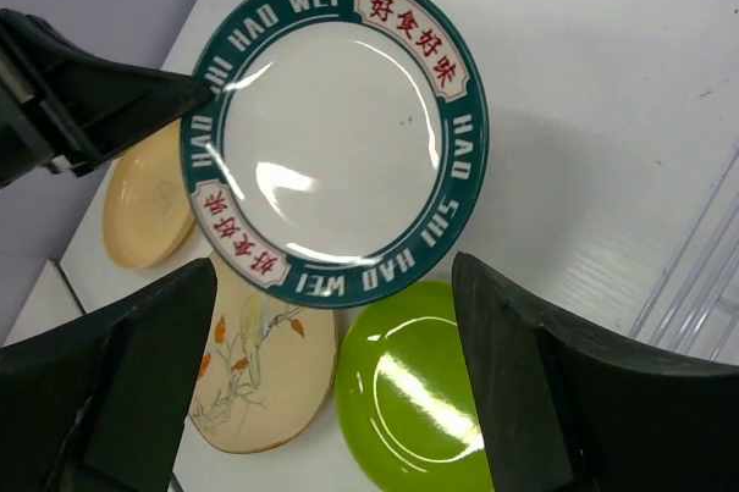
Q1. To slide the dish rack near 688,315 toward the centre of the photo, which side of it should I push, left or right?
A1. Right

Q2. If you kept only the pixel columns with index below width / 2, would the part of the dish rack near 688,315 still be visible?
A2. No

